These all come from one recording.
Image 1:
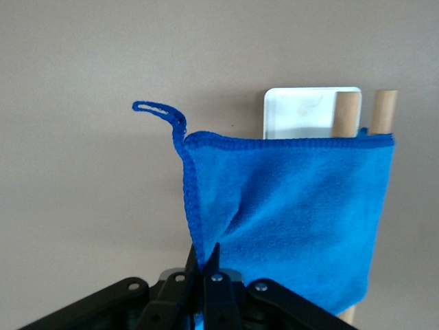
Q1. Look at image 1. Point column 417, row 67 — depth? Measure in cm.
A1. Its depth is about 29.3 cm.

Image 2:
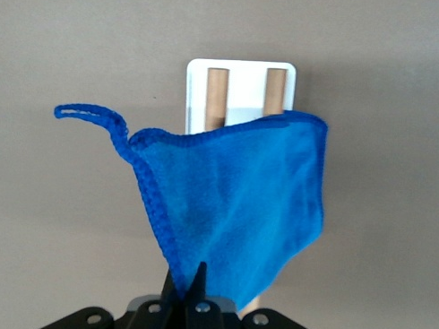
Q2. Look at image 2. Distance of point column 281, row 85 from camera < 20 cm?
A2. no

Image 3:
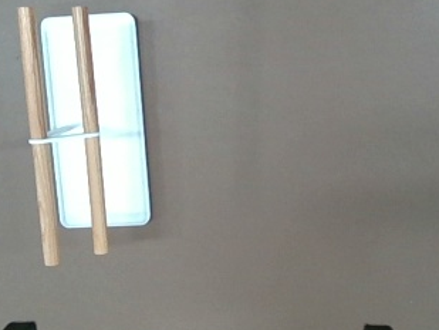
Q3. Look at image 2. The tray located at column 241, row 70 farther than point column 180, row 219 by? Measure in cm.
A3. Depth difference is 21.3 cm.

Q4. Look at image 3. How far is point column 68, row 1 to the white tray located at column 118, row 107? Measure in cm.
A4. Looks like 13.0 cm.

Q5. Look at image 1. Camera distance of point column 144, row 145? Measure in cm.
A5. Around 32.0 cm.

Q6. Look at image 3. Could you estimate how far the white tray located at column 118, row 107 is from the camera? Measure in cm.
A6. It's about 62.6 cm away.

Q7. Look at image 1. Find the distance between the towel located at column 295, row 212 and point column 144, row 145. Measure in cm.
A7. My estimate is 20.3 cm.

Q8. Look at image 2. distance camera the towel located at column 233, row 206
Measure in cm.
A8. Maybe 17.2 cm.

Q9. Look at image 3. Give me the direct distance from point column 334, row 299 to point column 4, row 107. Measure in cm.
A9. My estimate is 44.5 cm.

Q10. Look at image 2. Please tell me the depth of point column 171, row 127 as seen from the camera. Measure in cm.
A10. Maybe 37.2 cm.

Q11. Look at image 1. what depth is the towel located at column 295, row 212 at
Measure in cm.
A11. The camera is 19.4 cm from the towel located at column 295, row 212.

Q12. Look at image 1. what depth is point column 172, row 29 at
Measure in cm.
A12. Point column 172, row 29 sits about 28.7 cm away.

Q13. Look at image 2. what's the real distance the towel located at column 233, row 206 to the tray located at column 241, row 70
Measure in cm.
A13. It comes to 20.9 cm.

